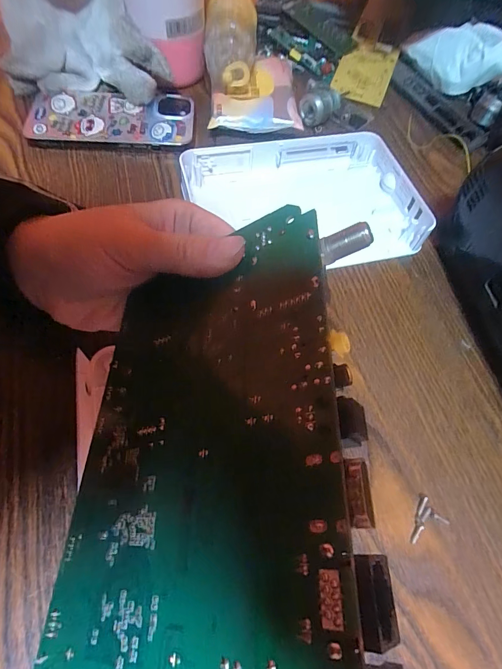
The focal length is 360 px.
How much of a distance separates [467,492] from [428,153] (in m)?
0.298

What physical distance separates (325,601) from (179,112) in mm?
371

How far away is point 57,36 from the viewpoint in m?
0.325

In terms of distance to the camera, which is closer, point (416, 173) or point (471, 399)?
point (471, 399)

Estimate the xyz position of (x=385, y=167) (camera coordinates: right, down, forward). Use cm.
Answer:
(11.5, -14.4, 30.6)

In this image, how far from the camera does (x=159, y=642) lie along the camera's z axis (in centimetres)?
9.1

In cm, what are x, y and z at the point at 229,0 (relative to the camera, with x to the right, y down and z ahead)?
(-1.9, -30.0, 32.0)

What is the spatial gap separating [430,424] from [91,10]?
44.1 cm

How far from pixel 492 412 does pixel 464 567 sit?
9.4cm

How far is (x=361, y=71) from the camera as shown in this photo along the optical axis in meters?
0.375

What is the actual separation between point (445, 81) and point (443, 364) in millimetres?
318

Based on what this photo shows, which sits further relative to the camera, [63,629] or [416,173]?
[416,173]

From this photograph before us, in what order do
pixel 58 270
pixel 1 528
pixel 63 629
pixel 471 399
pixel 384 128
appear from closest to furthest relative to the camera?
pixel 63 629
pixel 58 270
pixel 1 528
pixel 471 399
pixel 384 128

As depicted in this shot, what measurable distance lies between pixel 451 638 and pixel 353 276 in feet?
0.710

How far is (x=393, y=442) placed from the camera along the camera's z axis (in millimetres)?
217

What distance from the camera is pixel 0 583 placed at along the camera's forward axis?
0.171m

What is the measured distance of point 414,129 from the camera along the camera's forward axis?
35.1 cm

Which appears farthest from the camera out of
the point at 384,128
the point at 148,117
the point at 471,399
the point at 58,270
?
the point at 384,128

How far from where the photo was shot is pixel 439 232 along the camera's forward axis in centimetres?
28.6

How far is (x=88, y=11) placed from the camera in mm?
320

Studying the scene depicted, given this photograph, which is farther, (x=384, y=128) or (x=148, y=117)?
(x=384, y=128)

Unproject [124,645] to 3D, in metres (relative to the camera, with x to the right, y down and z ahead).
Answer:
(-0.034, 0.084, 0.096)

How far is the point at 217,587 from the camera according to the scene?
88 mm
